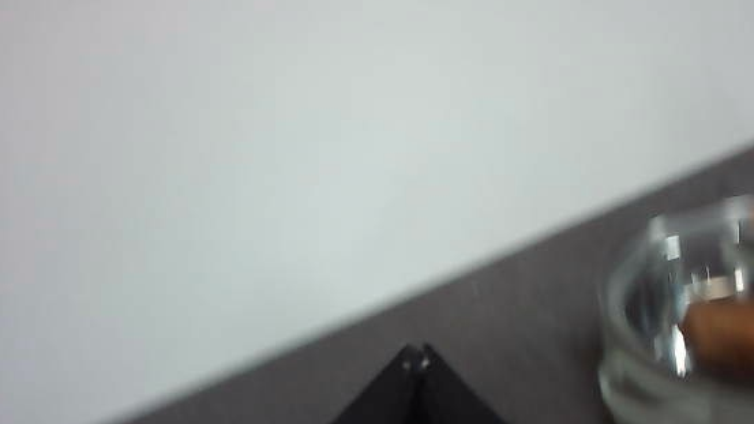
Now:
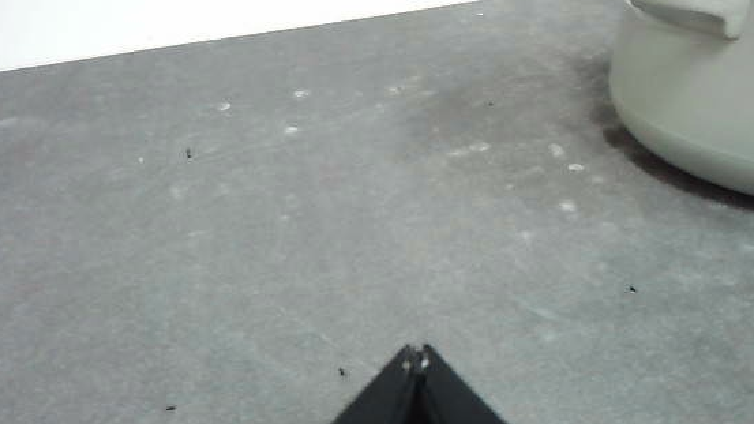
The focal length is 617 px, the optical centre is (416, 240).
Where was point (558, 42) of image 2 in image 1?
[551, 321]
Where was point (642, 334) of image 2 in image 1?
out of view
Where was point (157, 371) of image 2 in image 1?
out of view
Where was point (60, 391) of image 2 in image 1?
out of view
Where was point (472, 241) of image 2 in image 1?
out of view
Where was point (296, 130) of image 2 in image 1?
out of view
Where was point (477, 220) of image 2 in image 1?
out of view
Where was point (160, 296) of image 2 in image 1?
out of view
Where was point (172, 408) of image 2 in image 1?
out of view
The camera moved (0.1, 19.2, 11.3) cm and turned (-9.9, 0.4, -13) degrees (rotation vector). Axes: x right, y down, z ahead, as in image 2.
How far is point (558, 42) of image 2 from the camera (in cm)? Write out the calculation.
Same point in image 1: (551, 321)
Lens distortion: small
With the camera's turn undone = (551, 321) rotated by (9.9, -0.4, 13) degrees = (536, 242)
Disparity in y = 242 − 42 = 200 px
Pixels from centre = 242 − 240 = 2 px
Depth = (focal length × move down − pixels from centre × move ahead) / disparity = (617 × 19.2 − 2 × 11.3) / 200 = (11846.4 − 22.6) / 200 = 11823.8 / 200 = 59.1 cm
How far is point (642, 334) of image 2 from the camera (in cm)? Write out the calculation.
Same point in image 1: out of view, so can't triangulate
Depth ≈ 28.0 cm
